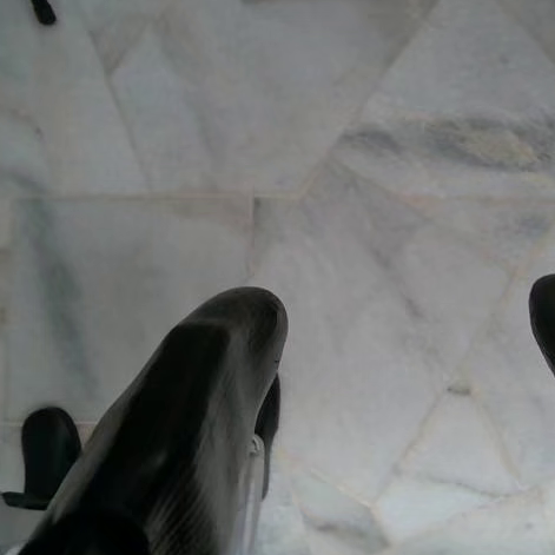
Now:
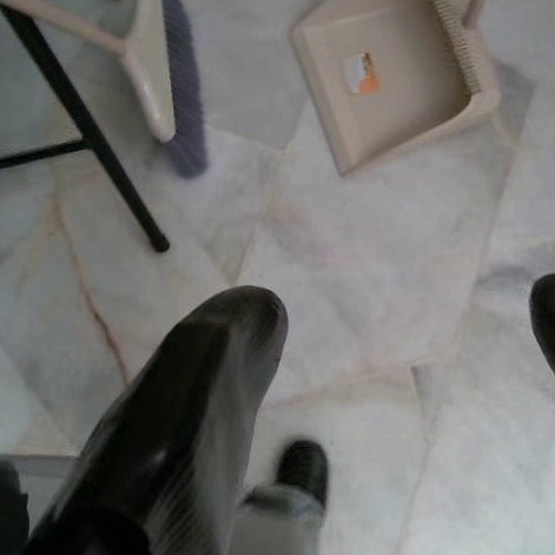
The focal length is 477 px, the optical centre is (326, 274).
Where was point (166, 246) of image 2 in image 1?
[52, 20]
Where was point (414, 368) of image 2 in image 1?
[256, 199]
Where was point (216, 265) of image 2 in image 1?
[97, 52]
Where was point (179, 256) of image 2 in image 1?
[64, 33]
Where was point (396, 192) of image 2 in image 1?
[291, 31]
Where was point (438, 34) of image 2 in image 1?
out of view
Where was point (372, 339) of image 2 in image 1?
[225, 162]
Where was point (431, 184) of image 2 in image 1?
[327, 33]
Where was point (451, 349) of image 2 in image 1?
[298, 192]
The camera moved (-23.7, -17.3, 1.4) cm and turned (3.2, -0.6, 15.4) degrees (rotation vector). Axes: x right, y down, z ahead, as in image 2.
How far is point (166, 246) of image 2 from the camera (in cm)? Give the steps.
In image 1: (52, 20)
Lens distortion: small
Corrected for the turn = (52, 20) rotated by (-3.2, 0.6, -15.4) degrees = (12, 132)
Disparity in x = 12 - 166 = -154 px
Pixels from centre = 12 - 326 = -314 px
Depth = (focal length · move right - pixels from centre · move ahead) / disparity = (477 · (-23.7) - (-314) · 1.4) / (-154) = (-11304.9 - (-439.6)) / (-154) = -10865.3 / (-154) = 70.6 cm
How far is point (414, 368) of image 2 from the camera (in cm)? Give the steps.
In image 1: (256, 199)
Lens distortion: small
Corrected for the turn = (256, 199) rotated by (-3.2, 0.6, -15.4) degrees = (248, 246)
Disparity in x = 248 - 414 = -166 px
Pixels from centre = 248 - 326 = -78 px
Depth = (focal length · move right - pixels from centre · move ahead) / disparity = (477 · (-23.7) - (-78) · 1.4) / (-166) = (-11304.9 - (-109.2)) / (-166) = -11195.7 / (-166) = 67.4 cm
